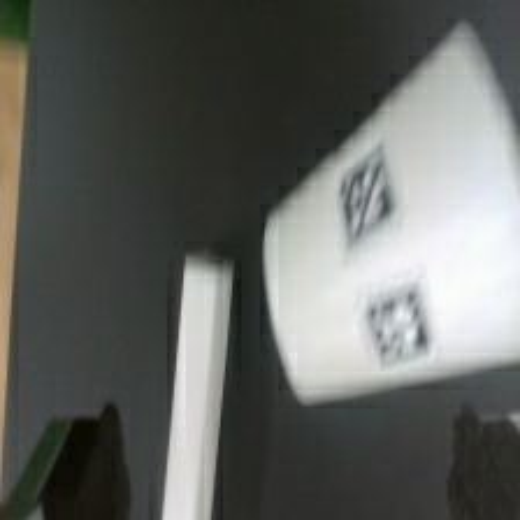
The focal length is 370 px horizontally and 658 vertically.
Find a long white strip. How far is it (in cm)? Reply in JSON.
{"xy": [207, 289], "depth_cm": 21.4}
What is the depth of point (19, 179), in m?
0.277
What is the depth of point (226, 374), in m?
0.242
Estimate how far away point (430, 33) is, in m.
0.209
